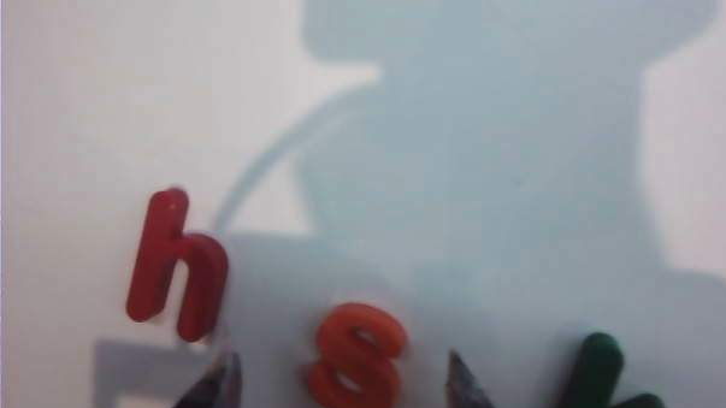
The move that takes the tool tip to the green letter at (607, 398), in its own frame, is 2.0 inches right, 0.6 inches down and 0.2 inches forward.
